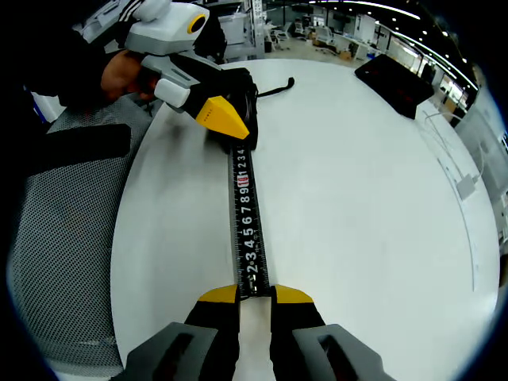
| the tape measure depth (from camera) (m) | 0.106 |
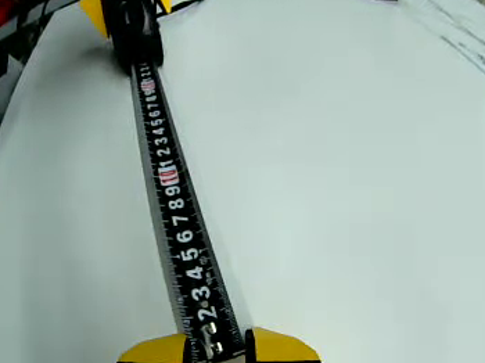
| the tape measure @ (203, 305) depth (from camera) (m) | 0.125 |
